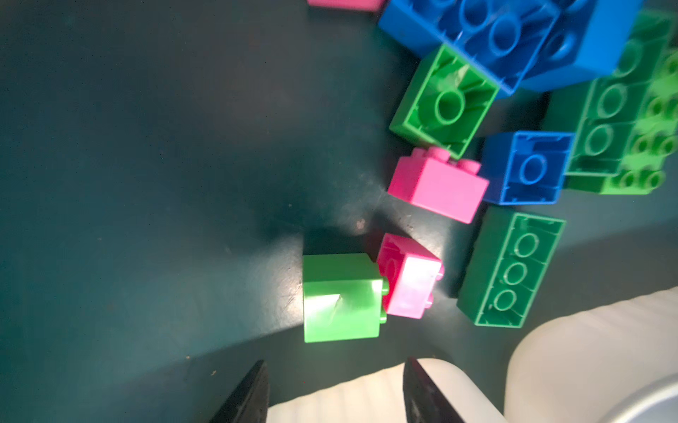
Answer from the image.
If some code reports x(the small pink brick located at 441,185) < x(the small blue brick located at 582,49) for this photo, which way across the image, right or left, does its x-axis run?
right
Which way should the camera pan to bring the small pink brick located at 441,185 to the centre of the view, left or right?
right
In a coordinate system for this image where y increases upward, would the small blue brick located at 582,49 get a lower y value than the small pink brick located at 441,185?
no
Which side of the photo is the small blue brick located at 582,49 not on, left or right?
left
